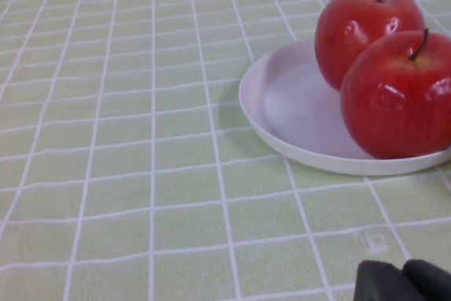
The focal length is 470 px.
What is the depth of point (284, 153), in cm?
33.6
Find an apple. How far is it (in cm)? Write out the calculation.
Position in the image: (403, 94)
Edges: (403, 31), (403, 157)
Size in pixels = 157 - 31 = 126 px
Physical size ≈ 7.8 cm
Distance from the camera = focal length · physical size / size in pixels = 470 · 7.8 / 126 = 29.1 cm
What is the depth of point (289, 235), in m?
0.29
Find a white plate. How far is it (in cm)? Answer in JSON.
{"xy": [285, 103], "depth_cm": 39.4}
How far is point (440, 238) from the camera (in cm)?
27.6
